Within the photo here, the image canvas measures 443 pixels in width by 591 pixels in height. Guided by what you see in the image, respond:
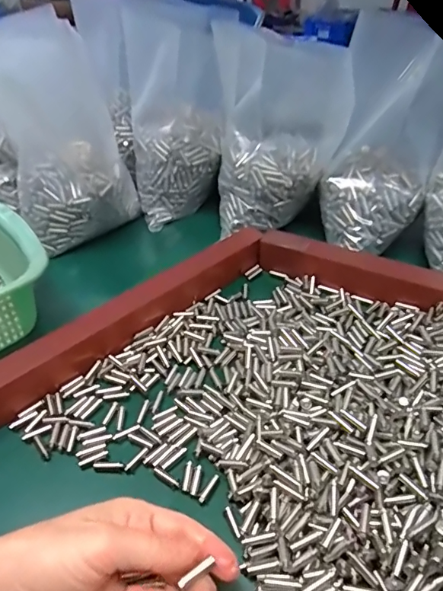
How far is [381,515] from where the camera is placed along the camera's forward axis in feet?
0.884

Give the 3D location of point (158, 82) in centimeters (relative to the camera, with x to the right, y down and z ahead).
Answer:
(-7.1, -24.1, 50.2)

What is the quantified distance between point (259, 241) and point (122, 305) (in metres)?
0.157

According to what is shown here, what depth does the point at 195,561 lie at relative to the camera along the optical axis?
0.230 meters

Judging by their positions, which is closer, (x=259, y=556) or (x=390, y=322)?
(x=259, y=556)

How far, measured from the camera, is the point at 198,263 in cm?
43.2

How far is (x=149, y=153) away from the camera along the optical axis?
52.6 centimetres

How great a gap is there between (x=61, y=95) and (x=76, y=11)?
0.111 metres

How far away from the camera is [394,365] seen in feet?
1.185

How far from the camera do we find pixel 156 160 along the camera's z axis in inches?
20.54

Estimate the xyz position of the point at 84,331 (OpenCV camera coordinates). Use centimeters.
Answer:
(-11.3, 3.0, 36.3)

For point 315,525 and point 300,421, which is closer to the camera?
point 315,525

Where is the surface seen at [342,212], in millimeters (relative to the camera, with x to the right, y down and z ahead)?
(125, -86, 459)

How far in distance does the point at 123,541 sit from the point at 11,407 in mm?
171

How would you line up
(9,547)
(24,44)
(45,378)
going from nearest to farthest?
(9,547), (45,378), (24,44)

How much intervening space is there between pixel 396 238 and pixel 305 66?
0.667 feet

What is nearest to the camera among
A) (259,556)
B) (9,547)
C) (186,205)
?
(9,547)

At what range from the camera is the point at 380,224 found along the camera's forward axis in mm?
450

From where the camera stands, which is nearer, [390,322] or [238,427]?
[238,427]

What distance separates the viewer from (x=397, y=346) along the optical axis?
1.255 feet

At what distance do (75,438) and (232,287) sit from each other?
0.211 meters

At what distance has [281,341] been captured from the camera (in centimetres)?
38.1

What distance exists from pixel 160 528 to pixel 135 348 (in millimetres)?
172
